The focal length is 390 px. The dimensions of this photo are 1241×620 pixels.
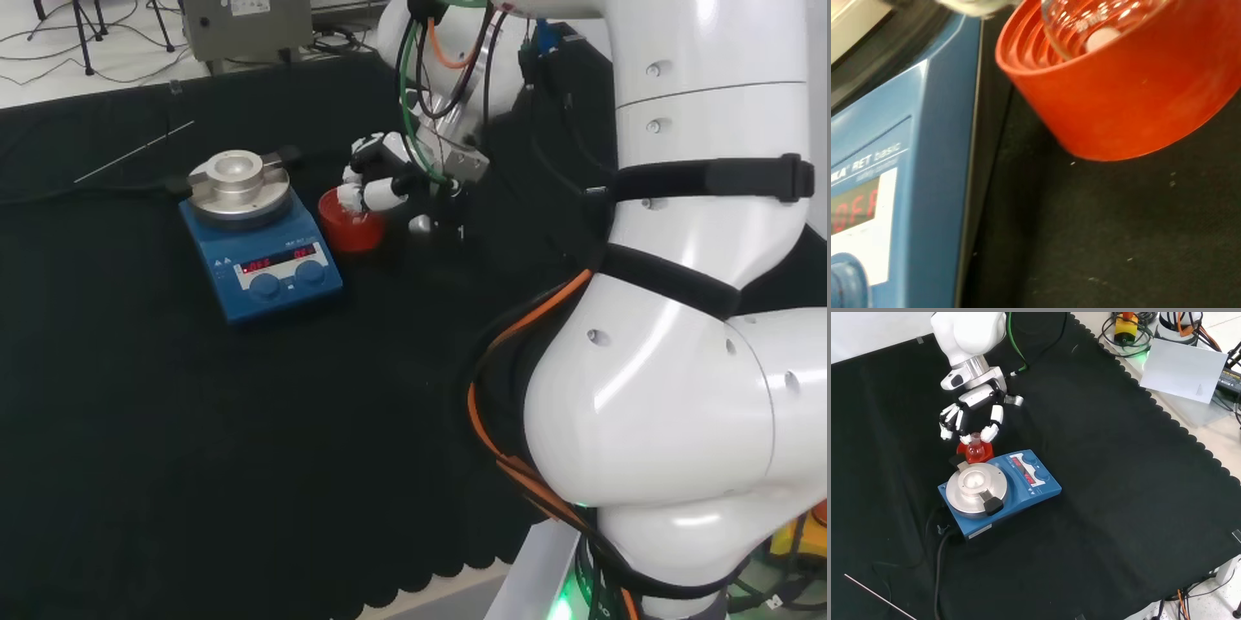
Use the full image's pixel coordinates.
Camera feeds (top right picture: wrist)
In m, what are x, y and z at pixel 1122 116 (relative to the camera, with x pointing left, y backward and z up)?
(-0.030, -0.138, 0.013)

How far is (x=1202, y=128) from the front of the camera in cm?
14.2

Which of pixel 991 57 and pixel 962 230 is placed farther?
pixel 991 57

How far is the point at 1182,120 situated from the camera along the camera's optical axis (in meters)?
0.14

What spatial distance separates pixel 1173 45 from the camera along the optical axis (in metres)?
0.12

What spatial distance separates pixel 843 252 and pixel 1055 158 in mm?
91

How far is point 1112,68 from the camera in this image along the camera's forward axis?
0.409ft

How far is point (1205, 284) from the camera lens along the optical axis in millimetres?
107

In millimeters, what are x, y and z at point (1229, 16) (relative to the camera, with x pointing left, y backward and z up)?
(-64, -131, 46)

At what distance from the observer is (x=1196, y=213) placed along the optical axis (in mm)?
122

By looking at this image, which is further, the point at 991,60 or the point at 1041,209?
the point at 991,60

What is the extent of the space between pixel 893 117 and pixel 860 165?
0.02 m

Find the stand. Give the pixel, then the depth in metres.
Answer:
(1132, 97), 0.132 metres

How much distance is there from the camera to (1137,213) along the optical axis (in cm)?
13.4

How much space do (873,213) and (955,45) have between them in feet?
0.28

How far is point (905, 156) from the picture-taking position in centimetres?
13.9

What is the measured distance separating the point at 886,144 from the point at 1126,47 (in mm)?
94

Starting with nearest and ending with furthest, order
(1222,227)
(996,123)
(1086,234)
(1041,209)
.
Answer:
(1222,227) → (1086,234) → (1041,209) → (996,123)
